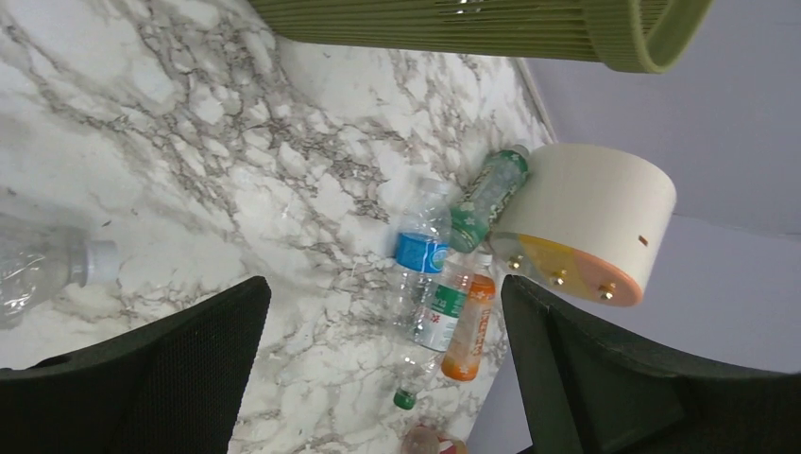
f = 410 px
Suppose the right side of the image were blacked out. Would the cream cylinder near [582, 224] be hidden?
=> yes
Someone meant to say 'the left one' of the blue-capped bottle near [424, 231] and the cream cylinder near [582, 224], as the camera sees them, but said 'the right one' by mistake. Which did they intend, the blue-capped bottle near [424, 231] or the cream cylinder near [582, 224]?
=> the blue-capped bottle
